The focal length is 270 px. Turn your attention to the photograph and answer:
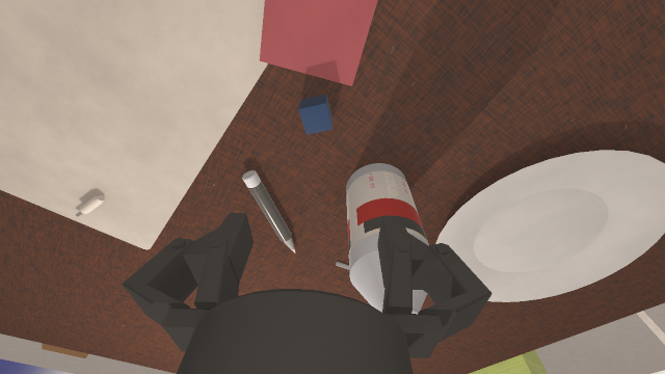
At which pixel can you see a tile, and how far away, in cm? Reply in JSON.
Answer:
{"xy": [317, 36], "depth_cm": 21.6}

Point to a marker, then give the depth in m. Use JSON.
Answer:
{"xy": [268, 207], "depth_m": 0.310}

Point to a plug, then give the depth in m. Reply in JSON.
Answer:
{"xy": [90, 205], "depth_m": 0.318}

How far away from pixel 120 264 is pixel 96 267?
0.042 meters

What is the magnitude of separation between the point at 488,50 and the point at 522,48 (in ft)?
0.087

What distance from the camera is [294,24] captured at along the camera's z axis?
21.1 cm

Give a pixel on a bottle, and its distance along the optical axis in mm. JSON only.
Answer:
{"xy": [365, 213], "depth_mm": 237}

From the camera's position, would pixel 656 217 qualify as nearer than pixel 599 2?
No

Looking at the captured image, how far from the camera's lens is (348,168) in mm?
295

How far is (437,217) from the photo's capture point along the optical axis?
1.104ft

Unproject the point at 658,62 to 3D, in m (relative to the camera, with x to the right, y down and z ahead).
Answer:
(0.273, -0.104, 0.226)

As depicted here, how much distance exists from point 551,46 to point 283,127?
23.8cm

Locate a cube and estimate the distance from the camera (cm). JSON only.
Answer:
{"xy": [316, 114], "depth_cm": 23.2}

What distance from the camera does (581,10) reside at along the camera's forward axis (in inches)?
8.06

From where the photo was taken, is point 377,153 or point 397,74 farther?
point 377,153

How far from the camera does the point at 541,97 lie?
9.62 inches

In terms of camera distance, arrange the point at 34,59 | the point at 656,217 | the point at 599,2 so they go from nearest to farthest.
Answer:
the point at 599,2 → the point at 34,59 → the point at 656,217

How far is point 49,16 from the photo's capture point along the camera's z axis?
0.695 feet

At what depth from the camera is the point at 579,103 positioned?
24.7 centimetres

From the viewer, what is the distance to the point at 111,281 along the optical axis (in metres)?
0.432

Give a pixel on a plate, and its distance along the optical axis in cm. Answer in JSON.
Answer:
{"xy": [560, 223], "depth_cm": 33.4}

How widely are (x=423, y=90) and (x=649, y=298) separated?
54.6 centimetres

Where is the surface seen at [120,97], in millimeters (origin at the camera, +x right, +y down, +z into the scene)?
(-197, -83, 250)
